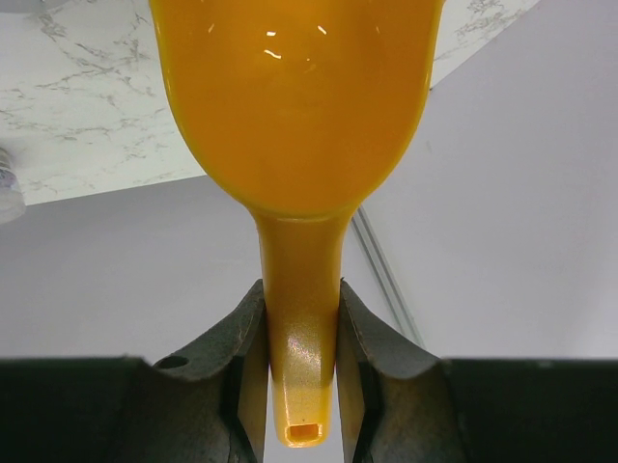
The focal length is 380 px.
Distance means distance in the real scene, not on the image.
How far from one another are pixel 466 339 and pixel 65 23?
0.710m

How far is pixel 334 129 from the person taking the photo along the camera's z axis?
3.48 inches

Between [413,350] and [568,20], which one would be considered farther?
[568,20]

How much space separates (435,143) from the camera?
646 mm

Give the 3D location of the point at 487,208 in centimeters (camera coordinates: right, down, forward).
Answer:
(28.8, -3.8, 60.2)

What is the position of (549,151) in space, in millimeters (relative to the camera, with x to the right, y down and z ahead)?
(335, -111, 516)

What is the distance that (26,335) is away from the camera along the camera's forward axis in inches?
18.26

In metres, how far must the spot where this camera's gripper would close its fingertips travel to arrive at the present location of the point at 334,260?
0.046

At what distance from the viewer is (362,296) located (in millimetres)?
760

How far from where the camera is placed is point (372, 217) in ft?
2.619

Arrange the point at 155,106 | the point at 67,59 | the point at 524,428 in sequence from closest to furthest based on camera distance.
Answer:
the point at 524,428 < the point at 67,59 < the point at 155,106

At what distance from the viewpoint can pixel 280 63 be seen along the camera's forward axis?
0.271ft

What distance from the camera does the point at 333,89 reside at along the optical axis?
0.085m

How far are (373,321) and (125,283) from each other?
529 millimetres

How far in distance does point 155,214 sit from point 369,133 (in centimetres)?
56.5

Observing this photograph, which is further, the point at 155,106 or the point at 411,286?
the point at 411,286

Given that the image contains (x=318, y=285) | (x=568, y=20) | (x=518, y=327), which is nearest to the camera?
(x=318, y=285)

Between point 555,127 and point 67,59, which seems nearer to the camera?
point 67,59

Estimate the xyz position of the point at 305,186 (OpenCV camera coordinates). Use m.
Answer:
(0.000, -0.011, 0.092)

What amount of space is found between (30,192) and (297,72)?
46.2 cm

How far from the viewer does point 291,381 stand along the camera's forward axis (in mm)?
121

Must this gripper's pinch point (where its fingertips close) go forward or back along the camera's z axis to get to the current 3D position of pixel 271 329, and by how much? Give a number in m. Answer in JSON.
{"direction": "back", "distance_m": 0.045}

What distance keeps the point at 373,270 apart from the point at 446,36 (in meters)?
0.462

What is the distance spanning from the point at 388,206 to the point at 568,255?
31.9cm

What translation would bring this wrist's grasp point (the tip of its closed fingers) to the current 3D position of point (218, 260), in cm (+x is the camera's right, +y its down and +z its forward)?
(-14.5, 2.6, 47.7)

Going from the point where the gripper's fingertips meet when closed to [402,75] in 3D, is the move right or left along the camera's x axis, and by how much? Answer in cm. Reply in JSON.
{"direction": "right", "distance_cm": 2.4}

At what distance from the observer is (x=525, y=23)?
1.651 feet
